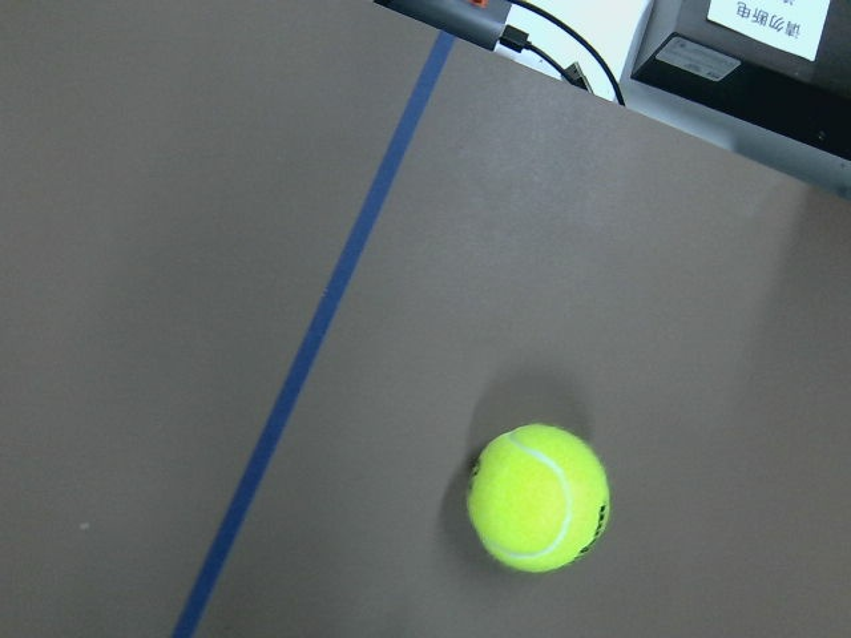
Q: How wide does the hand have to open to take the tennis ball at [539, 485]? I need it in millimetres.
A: 69
